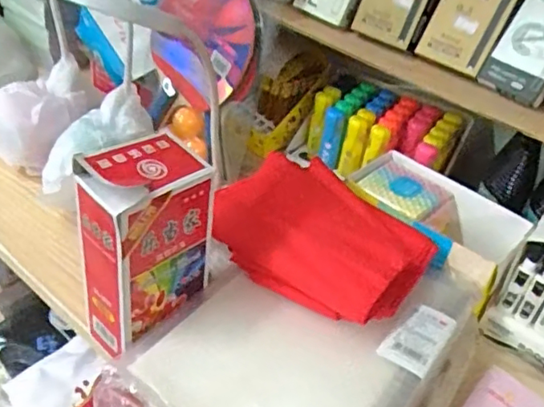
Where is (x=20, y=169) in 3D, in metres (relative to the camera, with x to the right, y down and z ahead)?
(-0.316, -0.043, 0.731)

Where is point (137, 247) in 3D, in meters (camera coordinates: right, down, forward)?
(-0.103, 0.034, 0.444)

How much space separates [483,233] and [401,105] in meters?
0.21

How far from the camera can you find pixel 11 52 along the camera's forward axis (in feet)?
2.46

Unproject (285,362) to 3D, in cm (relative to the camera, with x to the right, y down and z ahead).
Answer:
(1.1, 13.2, 48.3)

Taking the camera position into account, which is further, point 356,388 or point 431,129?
point 431,129

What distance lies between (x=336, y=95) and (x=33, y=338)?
1.758ft

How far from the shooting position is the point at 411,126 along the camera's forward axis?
0.74m

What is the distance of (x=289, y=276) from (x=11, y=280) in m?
0.48

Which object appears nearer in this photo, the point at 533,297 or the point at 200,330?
the point at 200,330

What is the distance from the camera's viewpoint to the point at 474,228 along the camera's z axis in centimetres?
63.9

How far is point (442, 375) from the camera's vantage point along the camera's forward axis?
0.51 m

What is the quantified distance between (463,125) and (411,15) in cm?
20.4

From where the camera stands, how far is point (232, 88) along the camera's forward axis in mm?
699

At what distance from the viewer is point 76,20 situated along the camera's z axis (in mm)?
803

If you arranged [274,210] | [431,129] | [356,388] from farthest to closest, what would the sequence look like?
[431,129] → [274,210] → [356,388]

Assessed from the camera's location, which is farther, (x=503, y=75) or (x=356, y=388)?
(x=503, y=75)

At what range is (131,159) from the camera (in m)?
0.45

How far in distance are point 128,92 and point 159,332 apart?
33.3 cm

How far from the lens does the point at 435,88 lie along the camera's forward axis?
0.60m

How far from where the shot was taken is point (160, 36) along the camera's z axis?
28.37 inches

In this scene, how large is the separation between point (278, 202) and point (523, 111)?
0.25 metres

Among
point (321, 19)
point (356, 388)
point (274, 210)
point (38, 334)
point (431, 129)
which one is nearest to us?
point (356, 388)
